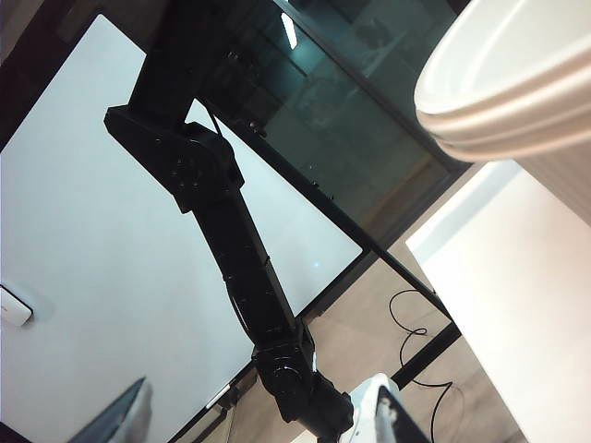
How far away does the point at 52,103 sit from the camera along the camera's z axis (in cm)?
104.4

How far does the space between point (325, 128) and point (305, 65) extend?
430mm

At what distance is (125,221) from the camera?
43.80 inches

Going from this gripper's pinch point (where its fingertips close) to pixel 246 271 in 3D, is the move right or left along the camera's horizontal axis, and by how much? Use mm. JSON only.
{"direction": "left", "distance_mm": 49}

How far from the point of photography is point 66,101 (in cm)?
104.1

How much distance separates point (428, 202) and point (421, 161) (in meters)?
0.295

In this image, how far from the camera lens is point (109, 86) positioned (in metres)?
1.026

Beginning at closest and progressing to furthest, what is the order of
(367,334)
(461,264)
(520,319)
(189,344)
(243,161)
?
1. (520,319)
2. (461,264)
3. (243,161)
4. (189,344)
5. (367,334)

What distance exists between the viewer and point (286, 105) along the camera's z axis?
287.8 cm

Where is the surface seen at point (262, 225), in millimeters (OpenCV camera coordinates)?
(-101, 14, 1107)

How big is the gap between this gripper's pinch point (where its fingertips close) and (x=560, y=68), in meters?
0.089

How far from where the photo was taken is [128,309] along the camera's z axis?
1.177 meters

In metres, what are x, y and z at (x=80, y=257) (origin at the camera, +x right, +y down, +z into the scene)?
(-0.595, 0.102, 1.142)

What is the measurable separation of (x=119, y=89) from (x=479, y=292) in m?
0.933

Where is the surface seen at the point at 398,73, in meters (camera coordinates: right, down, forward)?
(0.638, -0.961, 2.755)

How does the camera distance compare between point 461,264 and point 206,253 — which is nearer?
point 461,264

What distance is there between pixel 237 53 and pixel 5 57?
54.36 inches

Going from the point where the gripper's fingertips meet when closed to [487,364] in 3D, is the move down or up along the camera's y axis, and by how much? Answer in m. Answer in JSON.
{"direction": "down", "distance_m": 0.101}

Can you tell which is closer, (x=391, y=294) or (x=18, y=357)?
(x=18, y=357)

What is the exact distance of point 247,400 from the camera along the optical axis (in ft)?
9.703

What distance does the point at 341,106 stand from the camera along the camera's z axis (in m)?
2.842

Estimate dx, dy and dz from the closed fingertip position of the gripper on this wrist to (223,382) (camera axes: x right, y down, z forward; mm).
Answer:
(-214, 434, 1127)

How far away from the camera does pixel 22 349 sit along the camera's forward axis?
3.989ft

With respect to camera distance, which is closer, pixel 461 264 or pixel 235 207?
pixel 235 207

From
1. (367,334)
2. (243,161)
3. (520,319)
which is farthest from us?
(367,334)

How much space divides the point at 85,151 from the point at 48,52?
1.980 metres

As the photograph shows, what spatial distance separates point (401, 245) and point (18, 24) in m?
2.660
